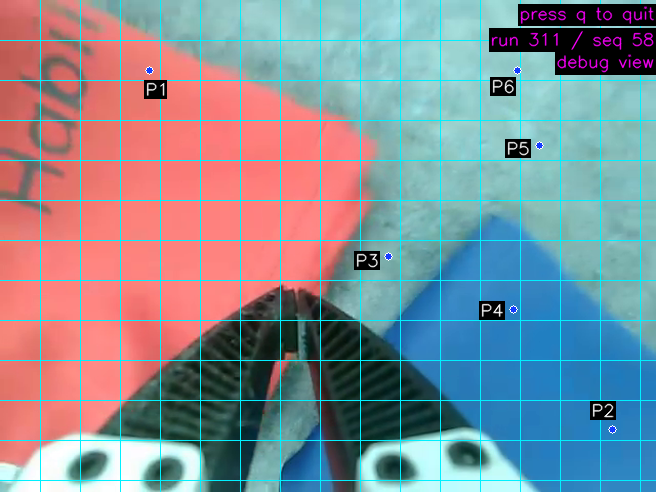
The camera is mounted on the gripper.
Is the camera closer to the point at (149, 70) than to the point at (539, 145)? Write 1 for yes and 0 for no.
1

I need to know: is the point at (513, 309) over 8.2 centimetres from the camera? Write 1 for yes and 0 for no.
1

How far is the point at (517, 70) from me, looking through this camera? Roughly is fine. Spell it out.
Sixteen centimetres.

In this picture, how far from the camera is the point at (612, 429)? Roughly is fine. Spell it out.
Seventeen centimetres.

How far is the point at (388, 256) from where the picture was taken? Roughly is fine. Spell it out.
Seventeen centimetres.

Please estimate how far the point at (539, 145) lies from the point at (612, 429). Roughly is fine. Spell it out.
Eleven centimetres.

